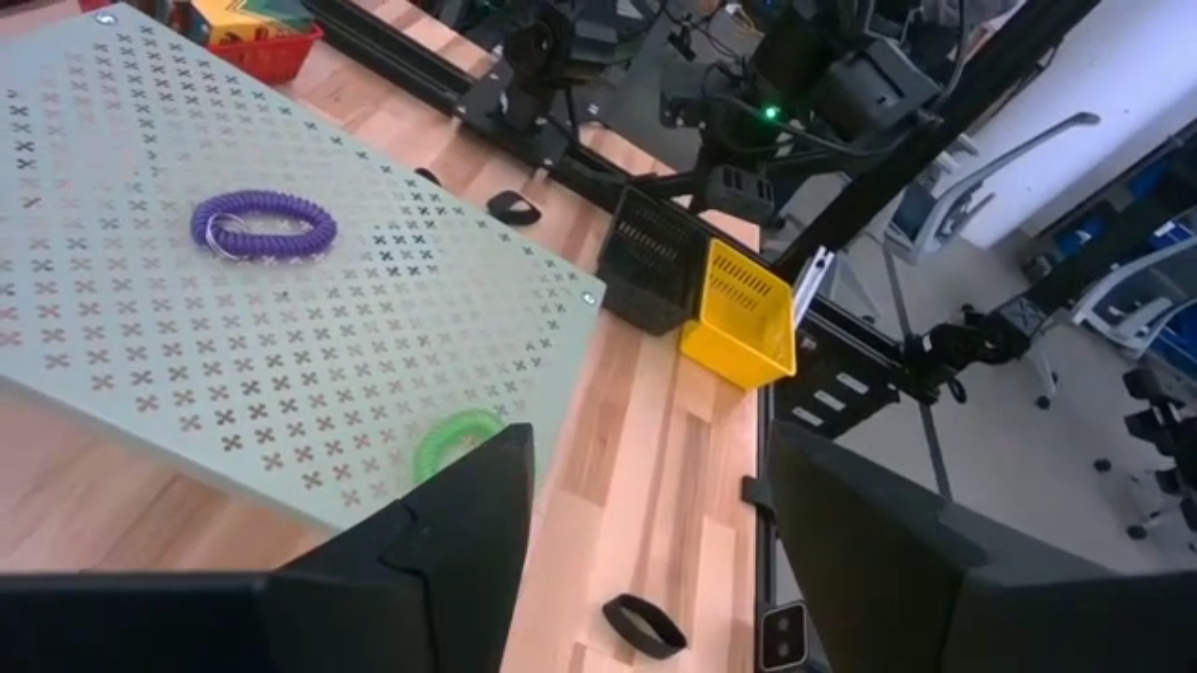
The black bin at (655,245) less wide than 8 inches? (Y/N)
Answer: Y
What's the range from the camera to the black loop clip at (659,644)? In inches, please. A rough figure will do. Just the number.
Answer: 16
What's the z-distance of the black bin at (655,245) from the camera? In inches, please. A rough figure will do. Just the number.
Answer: 28
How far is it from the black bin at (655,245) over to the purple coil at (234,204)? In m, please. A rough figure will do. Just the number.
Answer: 0.49
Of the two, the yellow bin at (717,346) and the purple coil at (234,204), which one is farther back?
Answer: yellow bin
